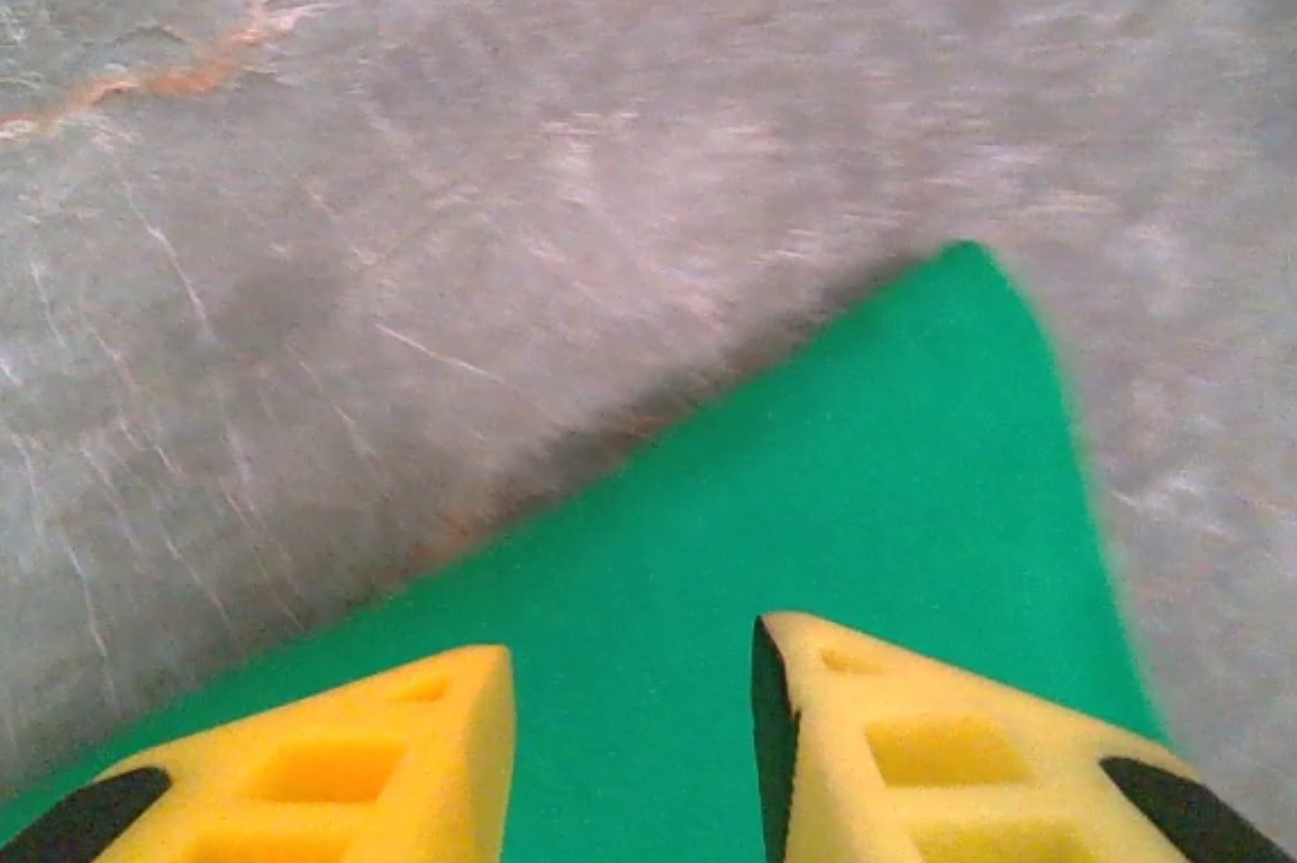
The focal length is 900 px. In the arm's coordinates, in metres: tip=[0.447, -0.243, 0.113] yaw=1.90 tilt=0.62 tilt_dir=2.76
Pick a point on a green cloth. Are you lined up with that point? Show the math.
Green cloth: pixel (887, 487)
Where the gripper would land if lowered straight down: (442, 513)
Offset right in the image ≈ 0.098 m
Offset up in the image ≈ -0.001 m
Image right, in the arm's axes = (cos(yaw), sin(yaw)) = (cos(1.90), sin(1.90)) = (-0.323, 0.946)
Image up, in the arm's axes = (-sin(yaw), cos(yaw)) = (-0.946, -0.323)
Move = offset right × image right + offset up × image up = 0.098 × (-0.323, 0.946) + (-0.001) × (-0.946, -0.323) = (-0.031, 0.093) m
New position = tip + move = (0.447, -0.243) + (-0.031, 0.093) = (0.416, -0.150) m
Distance to move = √((-0.031)² + 0.093²) = 0.098 m
Lined up (within 0.02 m)? 0.098 ≥ 0.02, so no
